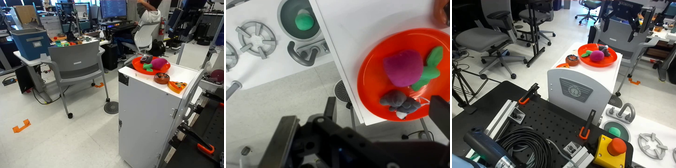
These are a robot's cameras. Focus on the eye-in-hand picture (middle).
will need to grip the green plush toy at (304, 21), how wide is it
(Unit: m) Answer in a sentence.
From the image, the width of the green plush toy at (304, 21) is estimated at 0.062 m.
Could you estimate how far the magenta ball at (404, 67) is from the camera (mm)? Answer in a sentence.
The magenta ball at (404, 67) lies at roughly 254 mm from the camera.
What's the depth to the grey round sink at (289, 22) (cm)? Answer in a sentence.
Looking through the camera, the grey round sink at (289, 22) is about 61.8 cm away.
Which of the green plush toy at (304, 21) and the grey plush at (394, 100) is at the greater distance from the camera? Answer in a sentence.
Checking the green plush toy at (304, 21) against the grey plush at (394, 100), the farther from the camera turns out to be the green plush toy.
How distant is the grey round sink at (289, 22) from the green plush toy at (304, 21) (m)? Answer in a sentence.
The actual distance between the green plush toy at (304, 21) and the grey round sink at (289, 22) is close to 0.088 m.
